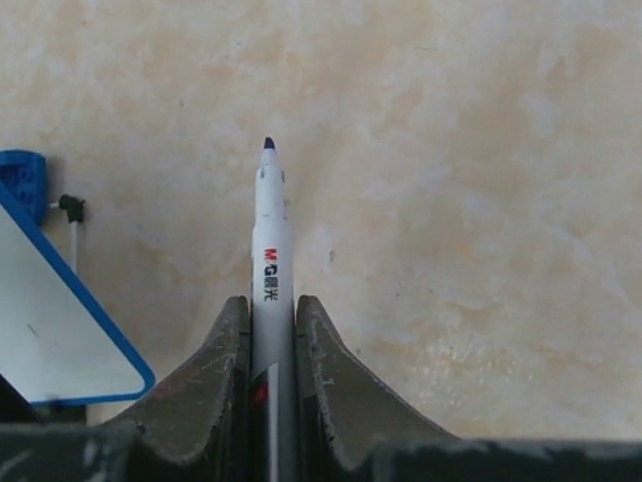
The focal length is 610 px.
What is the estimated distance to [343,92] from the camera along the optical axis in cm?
36.5

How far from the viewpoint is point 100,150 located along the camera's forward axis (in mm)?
441

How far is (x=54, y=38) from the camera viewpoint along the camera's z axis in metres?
0.479

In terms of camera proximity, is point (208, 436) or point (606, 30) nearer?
point (208, 436)

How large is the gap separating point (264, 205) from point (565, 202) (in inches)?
7.90

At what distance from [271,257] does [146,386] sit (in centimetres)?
24.3

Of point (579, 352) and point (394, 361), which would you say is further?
point (394, 361)

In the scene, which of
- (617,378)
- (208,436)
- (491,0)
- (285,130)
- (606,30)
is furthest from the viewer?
(285,130)

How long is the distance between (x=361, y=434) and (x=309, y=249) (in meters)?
0.289

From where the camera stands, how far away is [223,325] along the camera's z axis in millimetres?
115

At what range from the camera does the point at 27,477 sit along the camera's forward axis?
0.032 m

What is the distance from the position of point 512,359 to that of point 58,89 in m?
0.386

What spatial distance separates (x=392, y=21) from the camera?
1.172ft

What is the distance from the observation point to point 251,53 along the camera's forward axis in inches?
15.59

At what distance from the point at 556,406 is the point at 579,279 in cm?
6.1

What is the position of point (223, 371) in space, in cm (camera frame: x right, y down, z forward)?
(-1.5, 2.0, 9.4)

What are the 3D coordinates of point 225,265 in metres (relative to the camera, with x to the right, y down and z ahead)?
(-0.061, 0.015, 0.383)

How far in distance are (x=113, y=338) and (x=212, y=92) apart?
0.571ft

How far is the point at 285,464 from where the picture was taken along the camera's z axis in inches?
4.03

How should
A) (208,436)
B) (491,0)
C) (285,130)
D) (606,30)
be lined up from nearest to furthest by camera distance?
(208,436)
(606,30)
(491,0)
(285,130)

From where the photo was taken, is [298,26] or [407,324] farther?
[298,26]

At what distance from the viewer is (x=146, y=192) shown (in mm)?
418

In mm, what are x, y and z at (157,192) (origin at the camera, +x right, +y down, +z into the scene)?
(-112, -33, 414)
